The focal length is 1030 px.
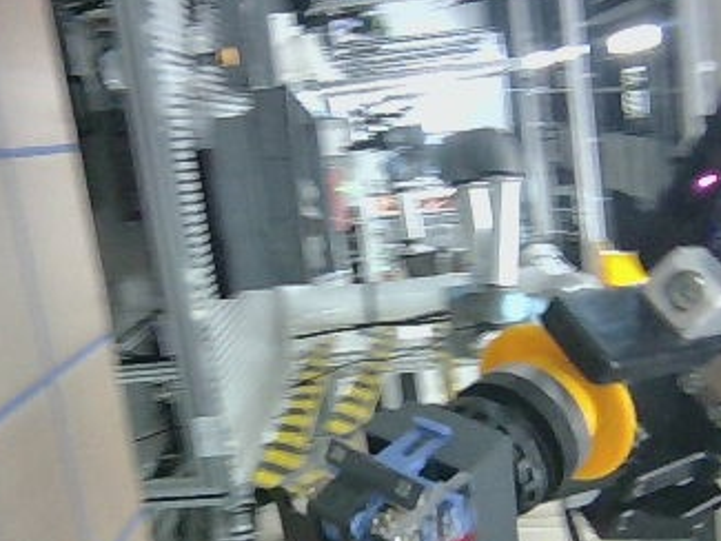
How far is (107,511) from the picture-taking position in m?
1.245

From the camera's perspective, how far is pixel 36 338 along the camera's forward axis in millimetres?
1097

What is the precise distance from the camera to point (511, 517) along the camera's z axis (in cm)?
32.7

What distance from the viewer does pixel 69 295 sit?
120.8 centimetres
